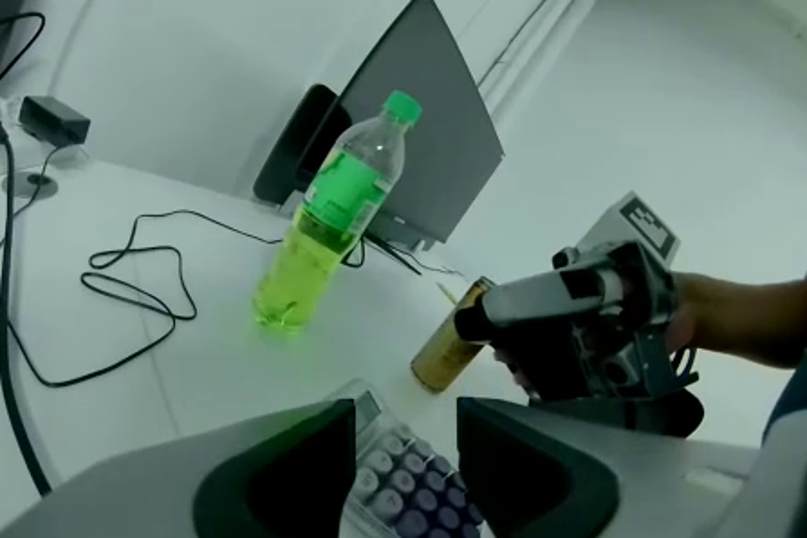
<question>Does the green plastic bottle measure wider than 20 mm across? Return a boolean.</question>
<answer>true</answer>
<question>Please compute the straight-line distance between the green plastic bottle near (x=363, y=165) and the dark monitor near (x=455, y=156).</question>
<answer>524 mm</answer>
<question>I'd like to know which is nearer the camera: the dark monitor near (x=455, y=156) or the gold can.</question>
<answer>the gold can</answer>
